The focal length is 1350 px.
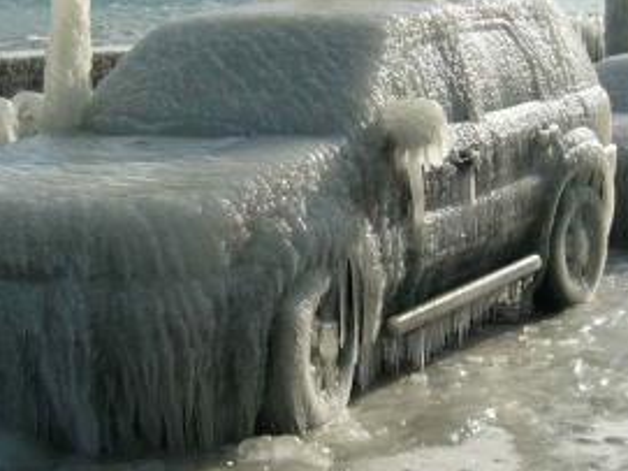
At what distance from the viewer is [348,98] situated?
5.81 metres

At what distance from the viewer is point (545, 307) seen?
762 centimetres

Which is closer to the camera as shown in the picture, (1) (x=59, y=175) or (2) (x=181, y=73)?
(1) (x=59, y=175)

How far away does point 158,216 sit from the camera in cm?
477

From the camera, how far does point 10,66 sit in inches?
596

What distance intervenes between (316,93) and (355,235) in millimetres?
783

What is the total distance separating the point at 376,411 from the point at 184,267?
140cm

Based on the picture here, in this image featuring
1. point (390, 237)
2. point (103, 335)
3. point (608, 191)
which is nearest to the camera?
point (103, 335)

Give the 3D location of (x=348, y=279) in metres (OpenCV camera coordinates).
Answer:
(0.14, 0.17, 5.44)

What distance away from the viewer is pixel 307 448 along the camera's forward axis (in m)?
5.13

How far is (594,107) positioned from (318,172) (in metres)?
2.84

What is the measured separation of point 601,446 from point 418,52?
1.98 m

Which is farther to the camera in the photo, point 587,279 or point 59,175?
point 587,279

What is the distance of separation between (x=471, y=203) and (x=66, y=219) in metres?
2.24

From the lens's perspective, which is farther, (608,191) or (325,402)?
(608,191)

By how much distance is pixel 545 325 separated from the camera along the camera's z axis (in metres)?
7.31

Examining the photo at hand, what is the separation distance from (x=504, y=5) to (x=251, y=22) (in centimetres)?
155

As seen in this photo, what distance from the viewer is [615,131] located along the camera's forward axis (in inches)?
376

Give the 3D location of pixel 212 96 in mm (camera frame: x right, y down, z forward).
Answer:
(-463, -631, 6104)

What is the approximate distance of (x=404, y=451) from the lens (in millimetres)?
5282

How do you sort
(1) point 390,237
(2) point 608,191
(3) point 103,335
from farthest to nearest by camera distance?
1. (2) point 608,191
2. (1) point 390,237
3. (3) point 103,335

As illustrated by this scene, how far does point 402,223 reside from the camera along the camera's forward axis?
19.0 ft

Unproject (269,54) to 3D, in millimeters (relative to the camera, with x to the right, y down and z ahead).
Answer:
(-201, -824, 6128)
